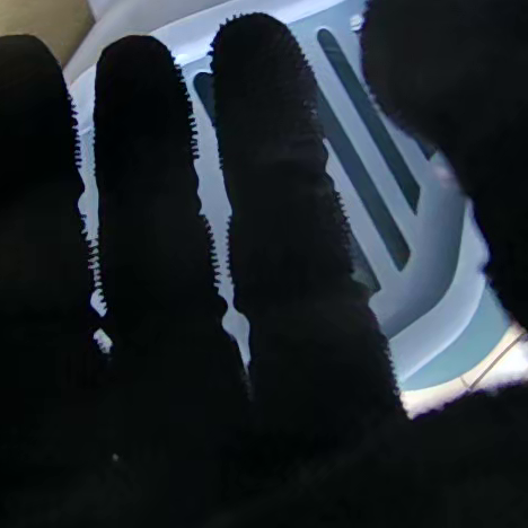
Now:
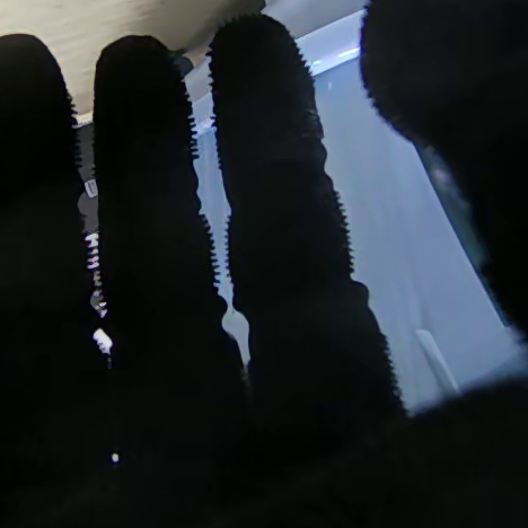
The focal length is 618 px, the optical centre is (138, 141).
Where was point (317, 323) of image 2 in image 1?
on the gripper
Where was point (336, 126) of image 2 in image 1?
hidden
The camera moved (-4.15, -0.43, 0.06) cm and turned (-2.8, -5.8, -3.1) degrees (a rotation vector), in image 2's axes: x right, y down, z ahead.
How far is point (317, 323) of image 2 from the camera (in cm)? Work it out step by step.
Match in image 1: it moves with the camera, so can't triangulate
Estimated depth ≈ 8.9 cm
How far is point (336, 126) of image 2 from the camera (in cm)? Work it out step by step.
Match in image 1: hidden, so can't triangulate
Estimated depth ≈ 22.5 cm
